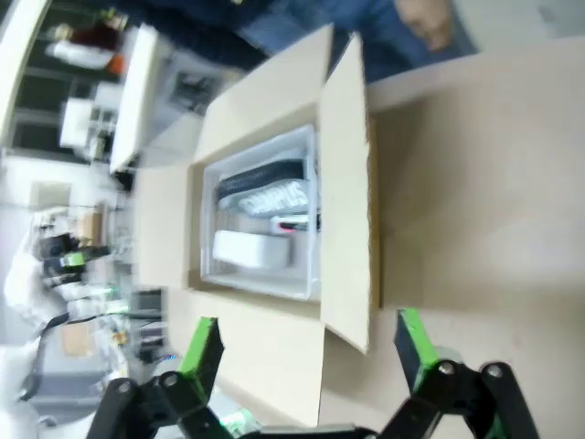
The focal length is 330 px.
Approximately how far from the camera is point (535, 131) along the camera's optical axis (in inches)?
10.28

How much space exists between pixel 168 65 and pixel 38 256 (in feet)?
13.425

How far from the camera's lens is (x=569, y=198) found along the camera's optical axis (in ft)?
0.768

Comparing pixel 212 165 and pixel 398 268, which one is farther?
pixel 212 165

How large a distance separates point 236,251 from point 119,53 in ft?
14.065

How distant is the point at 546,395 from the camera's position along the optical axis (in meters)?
0.226

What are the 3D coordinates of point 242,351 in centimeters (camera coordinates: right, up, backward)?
(-7.2, -17.6, -44.3)

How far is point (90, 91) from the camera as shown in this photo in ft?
13.244

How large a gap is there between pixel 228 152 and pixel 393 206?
11.55 inches

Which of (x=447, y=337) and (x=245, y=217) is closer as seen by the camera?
(x=447, y=337)

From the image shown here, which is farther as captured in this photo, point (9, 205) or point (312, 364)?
point (9, 205)

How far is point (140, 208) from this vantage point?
2.229ft

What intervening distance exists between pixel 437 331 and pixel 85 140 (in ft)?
15.796

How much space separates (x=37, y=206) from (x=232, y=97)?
4.937m

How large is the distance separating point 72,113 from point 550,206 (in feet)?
16.124

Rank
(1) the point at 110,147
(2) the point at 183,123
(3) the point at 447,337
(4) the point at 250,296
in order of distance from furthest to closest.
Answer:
(1) the point at 110,147 > (2) the point at 183,123 > (4) the point at 250,296 > (3) the point at 447,337

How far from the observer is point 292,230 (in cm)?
51.7

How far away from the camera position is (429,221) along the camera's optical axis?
1.164ft

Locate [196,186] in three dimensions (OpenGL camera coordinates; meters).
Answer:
(-0.191, 0.080, -0.628)

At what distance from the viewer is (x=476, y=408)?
8.4cm

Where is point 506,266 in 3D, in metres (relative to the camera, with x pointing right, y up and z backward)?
(0.213, -0.039, -0.282)

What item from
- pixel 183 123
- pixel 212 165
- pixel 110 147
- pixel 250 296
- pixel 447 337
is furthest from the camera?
pixel 110 147

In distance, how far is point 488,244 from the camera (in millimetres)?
299
